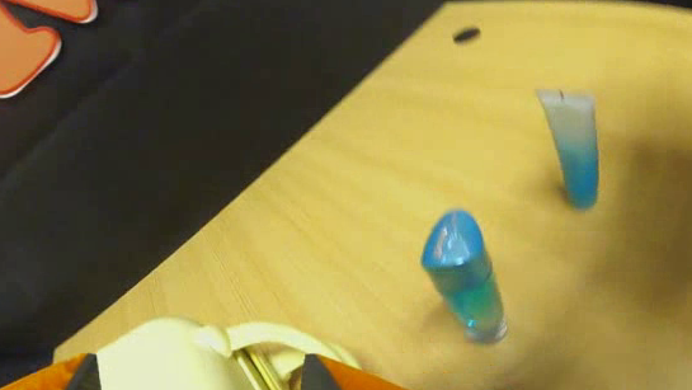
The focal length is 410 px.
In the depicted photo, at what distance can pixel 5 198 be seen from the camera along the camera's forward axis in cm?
42.8

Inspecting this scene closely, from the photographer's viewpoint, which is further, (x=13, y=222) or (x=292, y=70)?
(x=292, y=70)

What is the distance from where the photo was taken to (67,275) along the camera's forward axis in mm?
547

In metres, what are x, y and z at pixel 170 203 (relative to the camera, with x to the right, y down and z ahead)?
(-0.286, 0.017, 0.622)

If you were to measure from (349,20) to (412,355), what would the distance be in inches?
22.49

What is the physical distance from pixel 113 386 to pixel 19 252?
0.41 meters

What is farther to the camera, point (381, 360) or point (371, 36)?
point (371, 36)

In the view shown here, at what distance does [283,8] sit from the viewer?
588mm

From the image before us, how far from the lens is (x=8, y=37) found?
338 millimetres

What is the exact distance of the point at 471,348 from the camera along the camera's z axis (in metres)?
0.34

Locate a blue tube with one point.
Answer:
(570, 142)

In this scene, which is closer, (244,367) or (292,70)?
(244,367)

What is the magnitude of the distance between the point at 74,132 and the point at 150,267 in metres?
0.31

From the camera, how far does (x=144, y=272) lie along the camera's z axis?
2.106 feet

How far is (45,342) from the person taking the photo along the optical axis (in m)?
0.57

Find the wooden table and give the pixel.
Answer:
(352, 206)

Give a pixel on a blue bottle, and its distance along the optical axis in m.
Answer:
[464, 277], 0.250 m

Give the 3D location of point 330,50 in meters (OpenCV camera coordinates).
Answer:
(-0.012, -0.280, 0.667)

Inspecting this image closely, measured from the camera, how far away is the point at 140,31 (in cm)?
47.1
